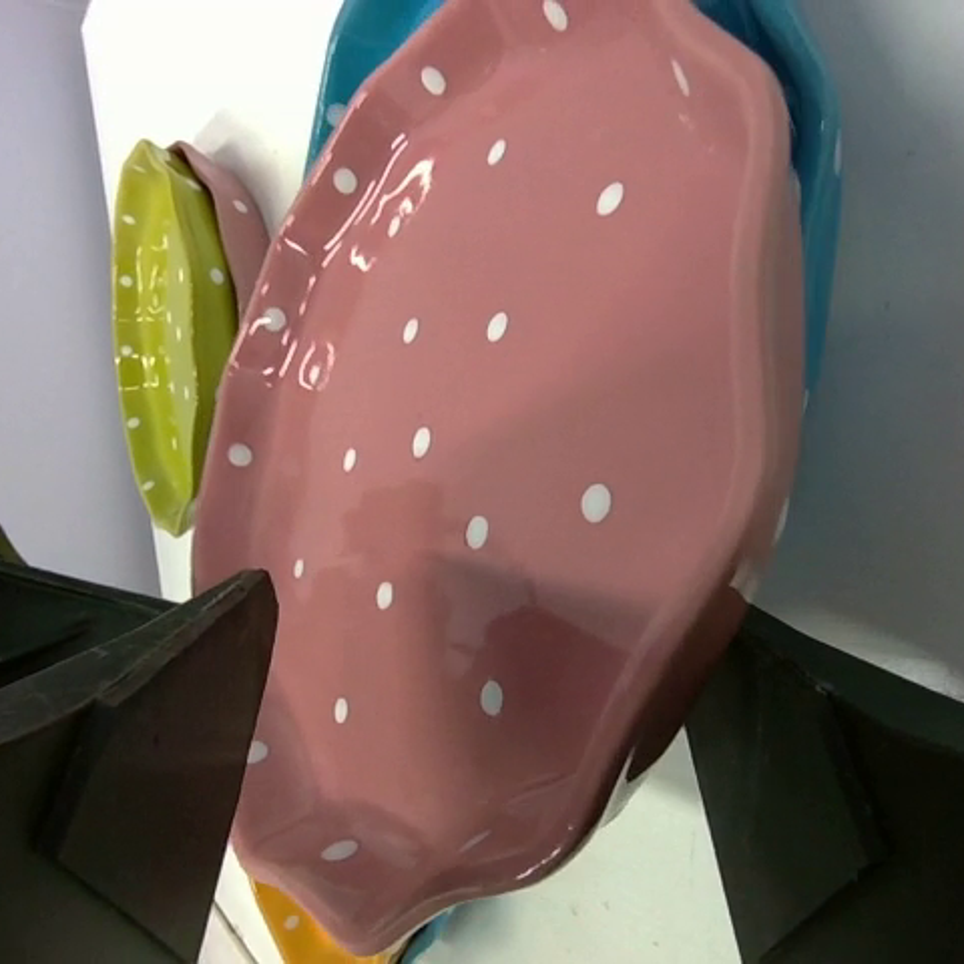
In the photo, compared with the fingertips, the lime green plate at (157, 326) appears higher.
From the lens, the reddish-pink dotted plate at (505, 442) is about 6 in away.
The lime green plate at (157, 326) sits 15 in from the gripper's fingertips.
